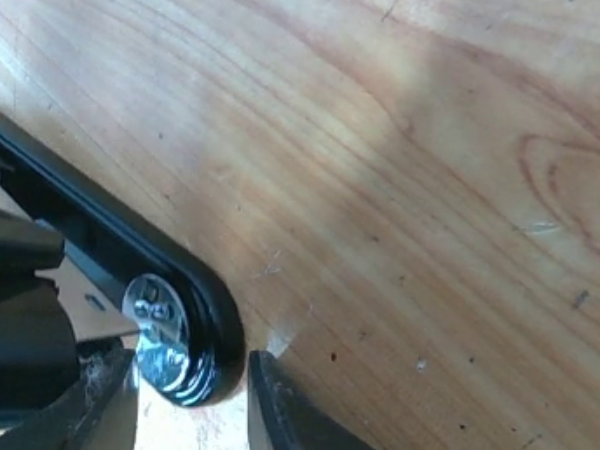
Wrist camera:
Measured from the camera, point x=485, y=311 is 11.1 centimeters away.
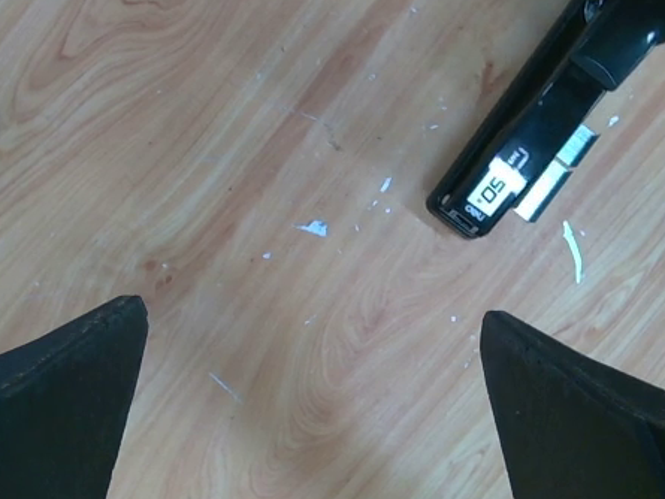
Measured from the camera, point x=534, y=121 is 25.9 centimeters away.
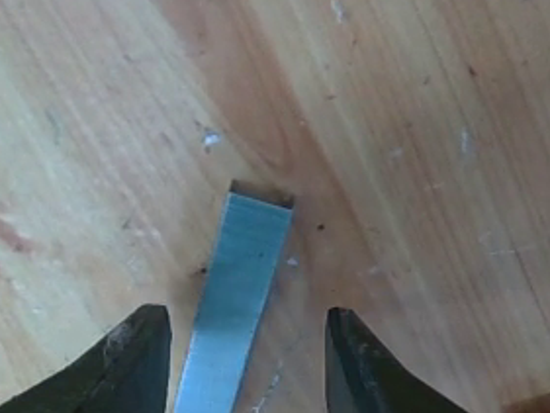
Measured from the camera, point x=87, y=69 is 13.8 centimeters away.
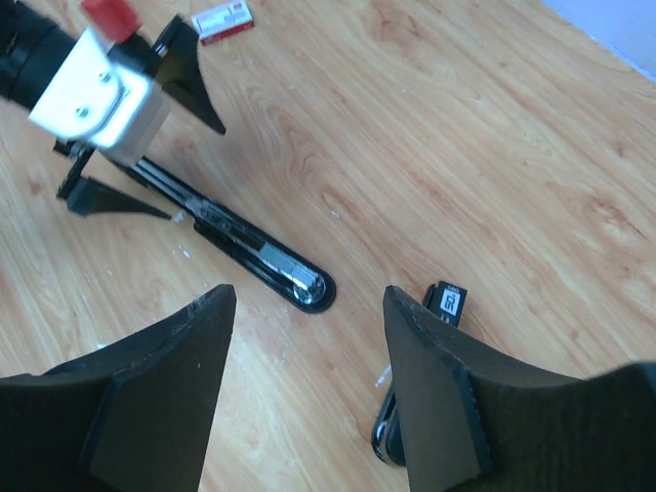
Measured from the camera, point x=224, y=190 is 41.5 centimeters away.
